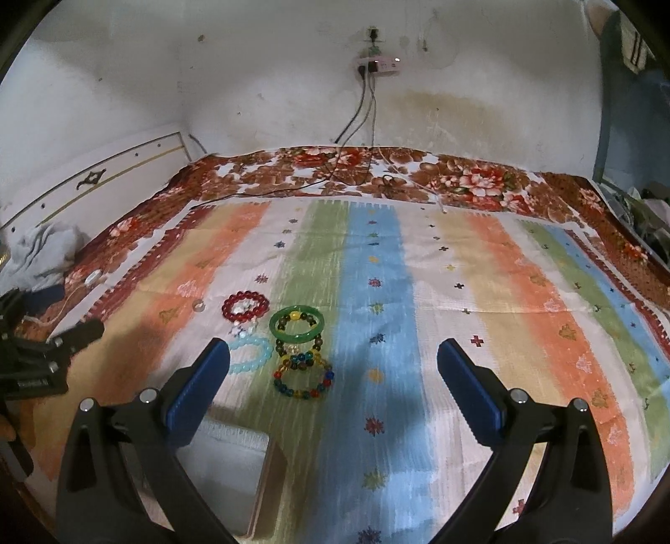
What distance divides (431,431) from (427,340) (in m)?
0.129

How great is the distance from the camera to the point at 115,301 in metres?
0.364

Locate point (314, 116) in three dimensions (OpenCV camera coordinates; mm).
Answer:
(-90, -663, 966)

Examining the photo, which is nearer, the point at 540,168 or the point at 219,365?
the point at 219,365

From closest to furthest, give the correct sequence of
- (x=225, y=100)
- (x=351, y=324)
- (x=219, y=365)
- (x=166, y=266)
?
(x=219, y=365), (x=351, y=324), (x=166, y=266), (x=225, y=100)

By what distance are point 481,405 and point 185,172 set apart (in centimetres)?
125.2

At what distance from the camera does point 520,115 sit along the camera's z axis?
0.746m

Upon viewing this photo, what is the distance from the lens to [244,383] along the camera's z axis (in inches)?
10.44

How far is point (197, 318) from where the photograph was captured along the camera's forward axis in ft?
1.134

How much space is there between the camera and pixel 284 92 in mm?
913

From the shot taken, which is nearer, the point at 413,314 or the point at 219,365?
the point at 219,365

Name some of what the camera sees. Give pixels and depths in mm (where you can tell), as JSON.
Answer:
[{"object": "green bangle", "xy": [296, 323]}, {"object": "small clear ring", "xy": [198, 306]}, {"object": "floral bedspread", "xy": [461, 180], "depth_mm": 807}, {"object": "wall socket", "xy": [377, 65], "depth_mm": 718}, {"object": "multicoloured bead bracelet", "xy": [305, 379]}, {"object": "striped cloth", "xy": [461, 293], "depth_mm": 384}]

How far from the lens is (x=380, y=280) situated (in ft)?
1.366

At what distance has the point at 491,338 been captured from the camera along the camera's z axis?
30.5 cm

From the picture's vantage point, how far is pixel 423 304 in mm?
367

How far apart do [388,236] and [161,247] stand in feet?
1.796

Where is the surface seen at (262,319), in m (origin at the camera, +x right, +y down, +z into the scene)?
(-0.103, 0.069, 0.352)

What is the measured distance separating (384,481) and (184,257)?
0.534m
